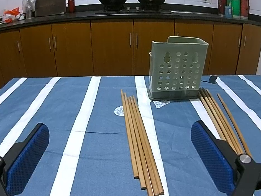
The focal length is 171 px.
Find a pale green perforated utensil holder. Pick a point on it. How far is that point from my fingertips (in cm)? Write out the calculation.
Where the fingertips would meet: pixel (119, 118), depth: about 13.1 cm
Pale green perforated utensil holder: pixel (178, 69), depth: about 37.8 cm
Forward = object depth - fingertip depth = 37.8 - 13.1 = 24.7 cm
Right of the fingertips: about 13.5 cm
Down from the fingertips: about -4.6 cm
Straight-line distance = sqrt(forward^2 + right^2 + down^2) = sqrt(24.7^2 + 13.5^2 + (-4.6)^2) = 28.5 cm
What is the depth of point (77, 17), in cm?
145.6
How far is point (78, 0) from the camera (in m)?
1.914
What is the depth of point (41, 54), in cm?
158.5
